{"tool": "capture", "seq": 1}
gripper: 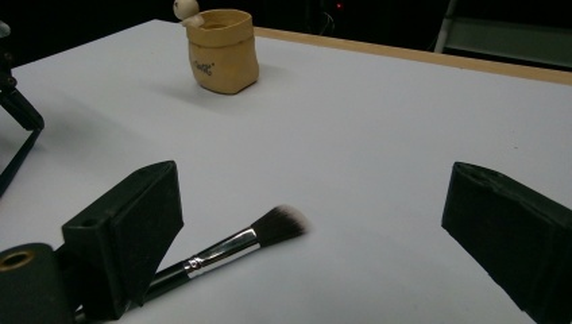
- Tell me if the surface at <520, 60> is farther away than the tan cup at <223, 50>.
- Yes
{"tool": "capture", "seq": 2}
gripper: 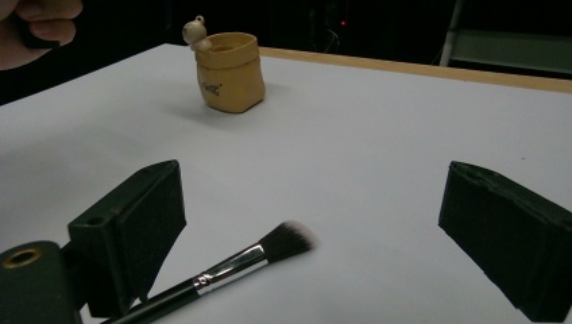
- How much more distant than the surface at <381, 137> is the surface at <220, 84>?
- 4.4cm
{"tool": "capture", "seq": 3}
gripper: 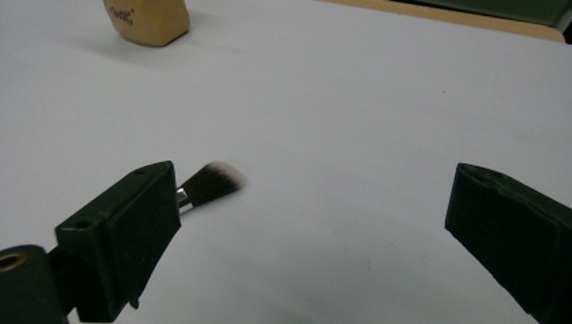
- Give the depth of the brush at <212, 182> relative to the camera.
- 18.4cm
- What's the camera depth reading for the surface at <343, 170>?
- 20.1cm
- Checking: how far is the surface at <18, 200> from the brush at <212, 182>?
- 12.7cm
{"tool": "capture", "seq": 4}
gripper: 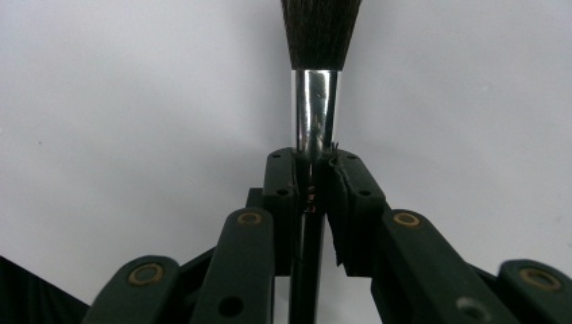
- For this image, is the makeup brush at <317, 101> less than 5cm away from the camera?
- No
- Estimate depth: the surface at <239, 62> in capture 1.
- 32.9cm
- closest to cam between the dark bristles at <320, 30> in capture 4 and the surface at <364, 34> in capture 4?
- The dark bristles at <320, 30> in capture 4
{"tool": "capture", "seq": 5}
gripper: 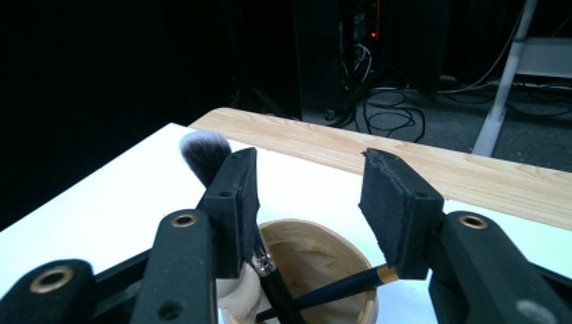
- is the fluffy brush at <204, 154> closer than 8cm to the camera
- No
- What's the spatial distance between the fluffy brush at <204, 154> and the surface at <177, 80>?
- 106.2cm
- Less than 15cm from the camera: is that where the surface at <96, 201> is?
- No
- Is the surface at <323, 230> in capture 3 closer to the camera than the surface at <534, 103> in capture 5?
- Yes
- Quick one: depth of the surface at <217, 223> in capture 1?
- 20.6cm
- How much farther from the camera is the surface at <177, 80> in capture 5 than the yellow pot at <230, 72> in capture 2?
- 76.8cm
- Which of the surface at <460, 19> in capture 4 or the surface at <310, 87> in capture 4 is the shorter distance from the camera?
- The surface at <310, 87> in capture 4
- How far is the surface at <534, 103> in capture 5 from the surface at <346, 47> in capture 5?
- 99.3cm
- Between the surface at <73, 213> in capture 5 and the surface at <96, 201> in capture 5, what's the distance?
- 2.5cm
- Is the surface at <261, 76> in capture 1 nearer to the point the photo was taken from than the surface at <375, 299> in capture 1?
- No
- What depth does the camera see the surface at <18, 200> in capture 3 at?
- 18.8cm
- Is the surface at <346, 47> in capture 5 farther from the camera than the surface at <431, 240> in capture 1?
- Yes
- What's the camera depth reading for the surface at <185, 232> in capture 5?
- 6.5cm
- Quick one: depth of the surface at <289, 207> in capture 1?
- 21.3cm
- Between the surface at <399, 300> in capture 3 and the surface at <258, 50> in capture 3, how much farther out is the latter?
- 16.1cm
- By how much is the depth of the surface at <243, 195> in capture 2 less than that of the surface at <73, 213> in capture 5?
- 8.0cm
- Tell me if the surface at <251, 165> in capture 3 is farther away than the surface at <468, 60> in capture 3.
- No
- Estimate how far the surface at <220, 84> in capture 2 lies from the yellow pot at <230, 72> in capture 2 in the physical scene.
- 1.9cm
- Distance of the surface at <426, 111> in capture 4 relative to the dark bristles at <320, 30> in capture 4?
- 6.7cm
